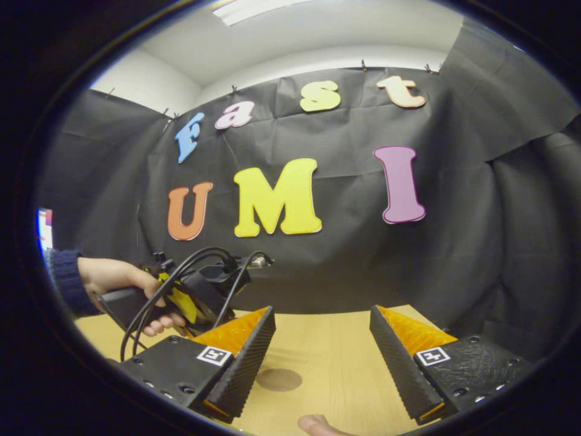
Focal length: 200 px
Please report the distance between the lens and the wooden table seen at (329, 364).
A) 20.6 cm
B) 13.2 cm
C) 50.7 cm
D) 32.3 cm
D
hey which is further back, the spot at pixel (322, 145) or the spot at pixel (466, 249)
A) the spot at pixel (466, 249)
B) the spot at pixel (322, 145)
B
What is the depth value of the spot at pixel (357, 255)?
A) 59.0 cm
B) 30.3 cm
A
